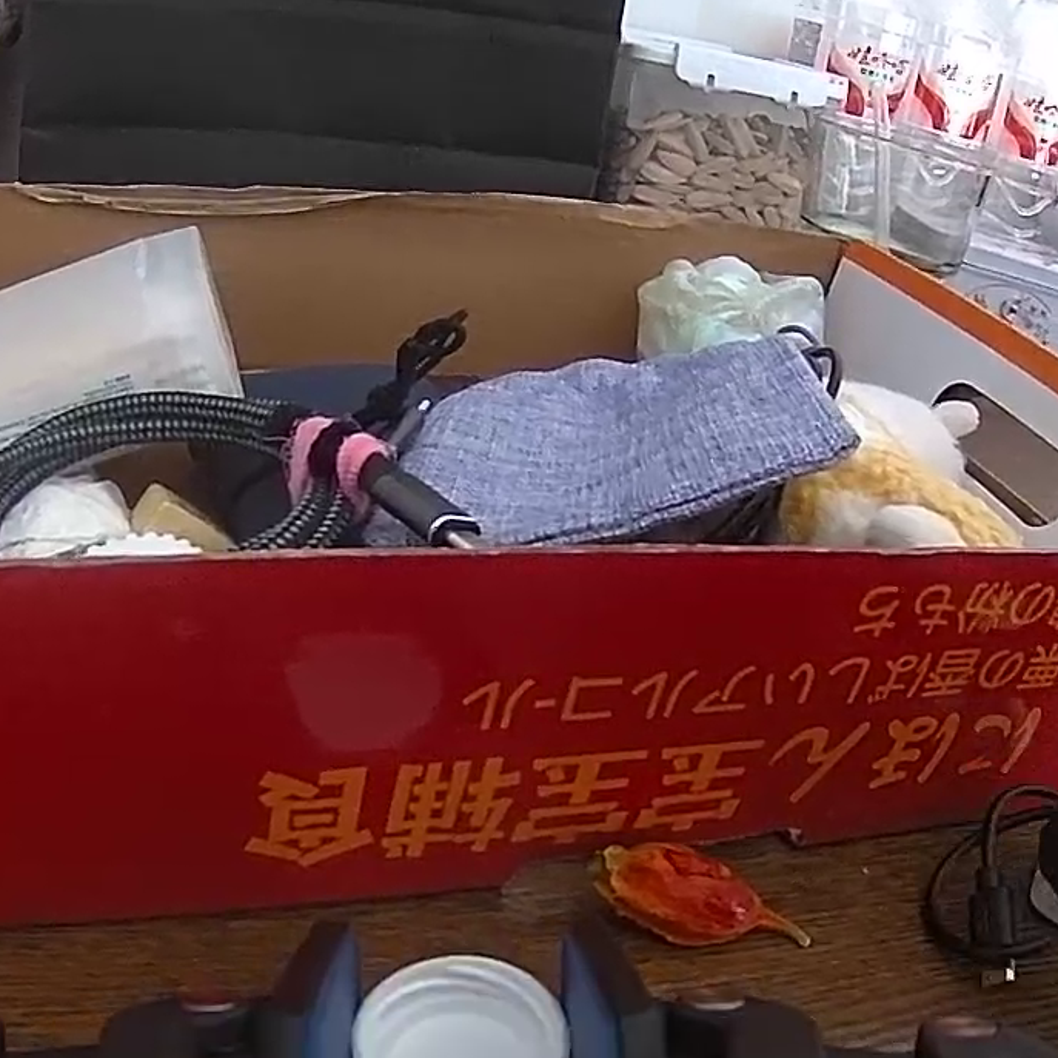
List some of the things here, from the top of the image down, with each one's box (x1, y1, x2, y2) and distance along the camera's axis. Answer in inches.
1. translucent plastic container: [599, 35, 844, 226], 19.1 in
2. blue-gray cloth: [403, 337, 858, 547], 9.8 in
3. yellow plush toy: [778, 382, 1021, 550], 9.6 in
4. dried red chili pepper: [594, 842, 812, 947], 7.4 in

